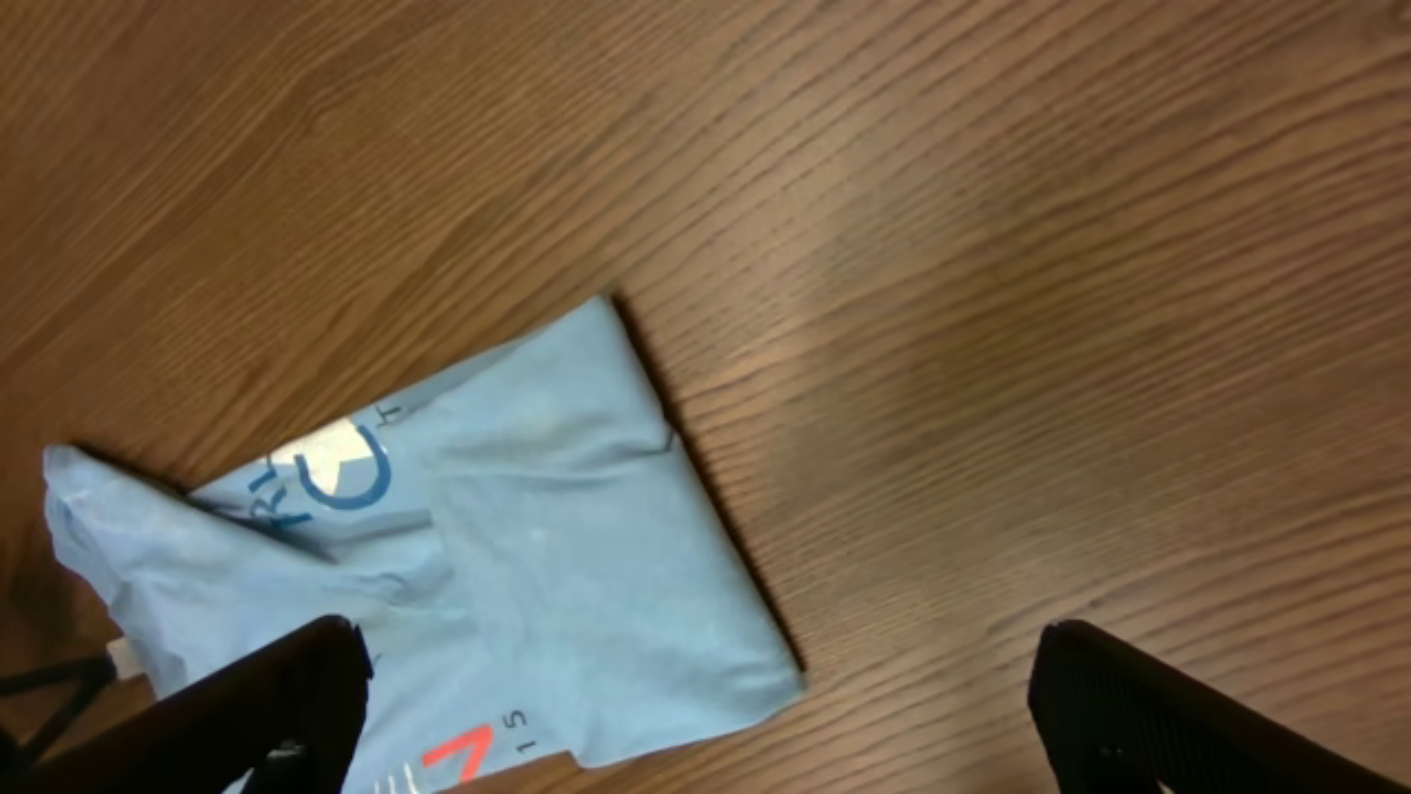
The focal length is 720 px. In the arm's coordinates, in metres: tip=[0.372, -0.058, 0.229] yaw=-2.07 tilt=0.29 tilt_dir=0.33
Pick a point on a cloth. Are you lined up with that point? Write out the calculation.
Cloth: pixel (488, 519)
Spot straight below the gripper: (817, 354)
Gap right in the image ≈ -0.155 m
Gap up in the image ≈ -0.084 m
Image right, in the arm's axes = (cos(yaw), sin(yaw)) = (cos(-2.07), sin(-2.07)) = (-0.479, -0.878)
Image up, in the arm's axes = (-sin(yaw), cos(yaw)) = (0.878, -0.479)
Move = gap right × image right + gap up × image up = -0.155 × (-0.479, -0.878) + (-0.084) × (0.878, -0.479) = (0.000, 0.176) m
Goal = tip + move = (0.372, -0.058) + (0.000, 0.176) = (0.372, 0.118) m
Length of the move = √(0.000² + 0.176²) = 0.176 m
Lined up (within 0.02 m)? 0.176 ≥ 0.02, so no
